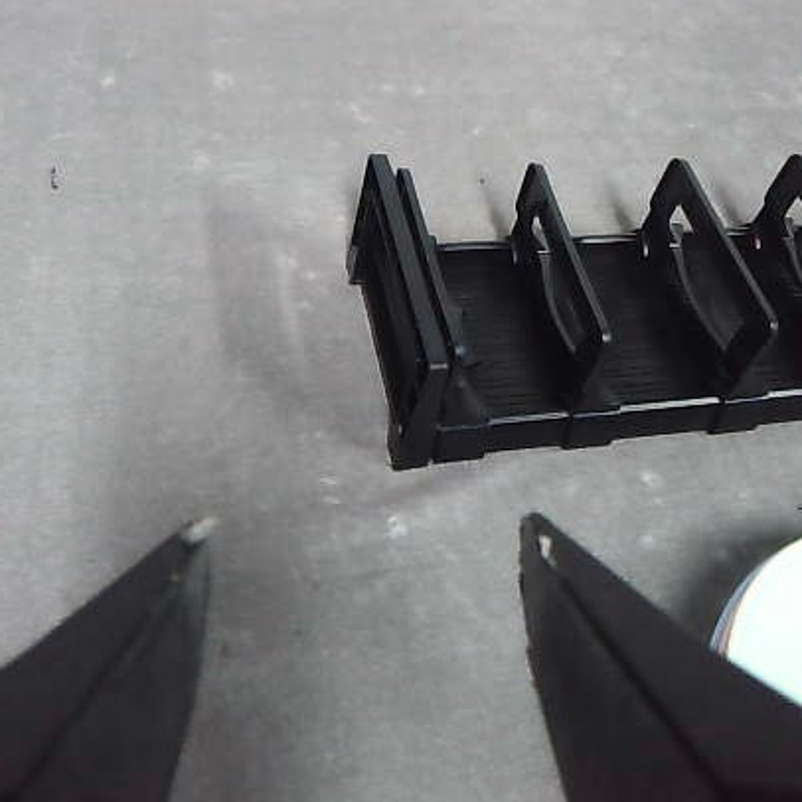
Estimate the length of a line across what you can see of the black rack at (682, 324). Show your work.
True span ≈ 12.8 cm
Edge pixels: (665, 173), (666, 432)
Span in pixels = √((666 − 665)² + (432 − 173)²) = 259 px
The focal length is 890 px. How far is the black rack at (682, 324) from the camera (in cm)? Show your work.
Distance from the camera = focal length × true span / span in pixels = 890 × 12.8 / 259 = 44.0 cm
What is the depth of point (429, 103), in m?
0.559
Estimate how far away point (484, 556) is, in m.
0.381
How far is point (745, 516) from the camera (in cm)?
41.1
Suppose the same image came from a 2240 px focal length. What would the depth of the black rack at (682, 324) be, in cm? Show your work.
Distance from the camera = focal length × true span / span in pixels = 2240 × 12.8 / 259 = 110.7 cm
